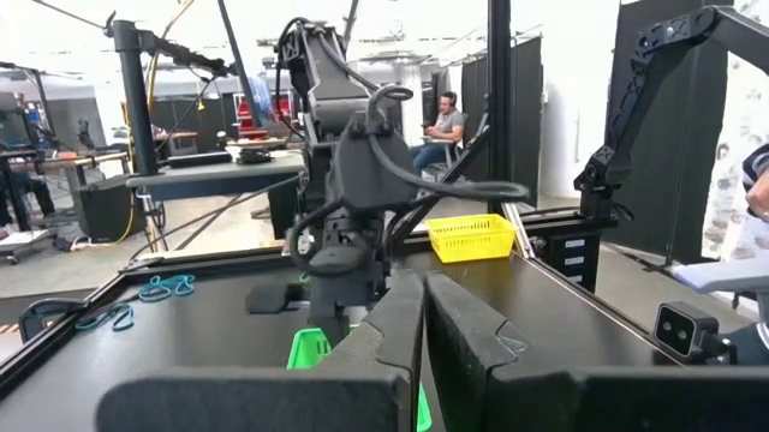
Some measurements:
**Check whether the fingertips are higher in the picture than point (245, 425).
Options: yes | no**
yes

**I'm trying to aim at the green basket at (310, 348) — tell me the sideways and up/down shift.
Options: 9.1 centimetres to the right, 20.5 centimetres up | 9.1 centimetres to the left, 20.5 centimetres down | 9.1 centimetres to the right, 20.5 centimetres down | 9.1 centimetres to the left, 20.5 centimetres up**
9.1 centimetres to the left, 20.5 centimetres down

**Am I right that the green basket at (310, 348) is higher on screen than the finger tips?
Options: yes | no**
no

